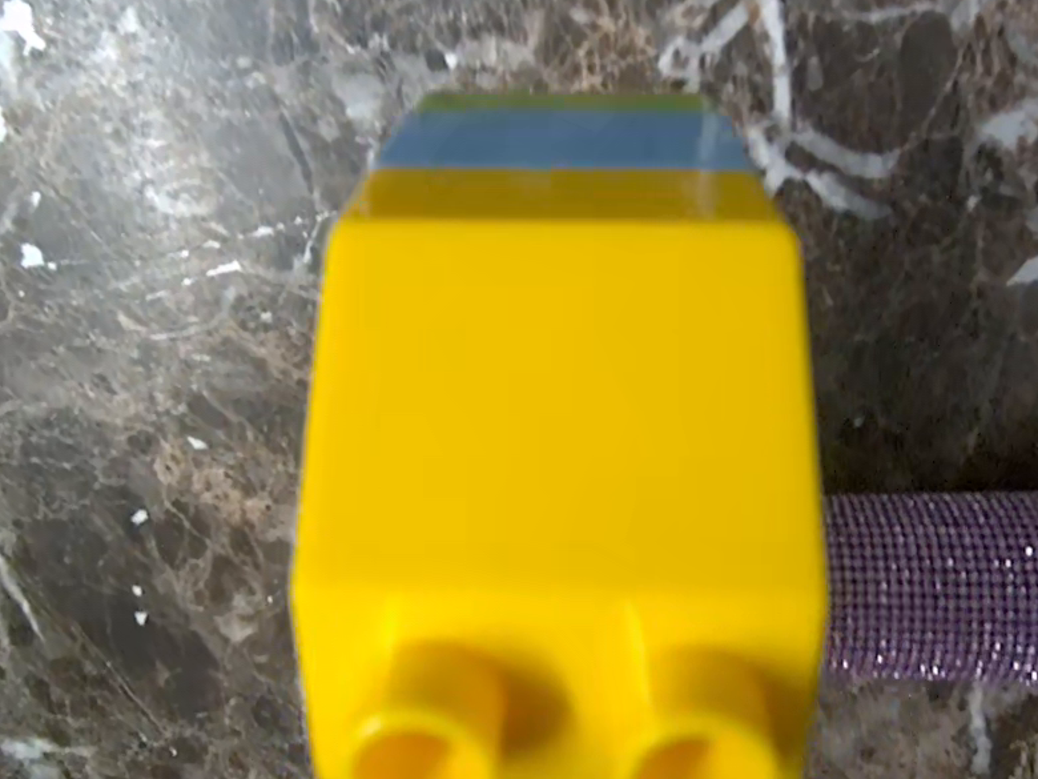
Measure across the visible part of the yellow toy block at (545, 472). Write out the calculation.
Physical span ≈ 3.0 cm
Opposite edges: (302, 470), (817, 475)
Span in the image = √((817 − 302)² + (475 − 470)²) = 515 px
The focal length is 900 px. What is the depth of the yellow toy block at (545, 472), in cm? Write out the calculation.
Depth = focal length × physical span / span in the image = 900 × 3.0 / 515 = 5.2 cm
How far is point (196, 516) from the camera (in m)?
0.232
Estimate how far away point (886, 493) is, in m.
0.217
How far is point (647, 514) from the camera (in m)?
0.051
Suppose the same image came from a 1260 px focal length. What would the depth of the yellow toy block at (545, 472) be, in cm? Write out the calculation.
Depth = focal length × physical span / span in the image = 1260 × 3.0 / 515 = 7.3 cm
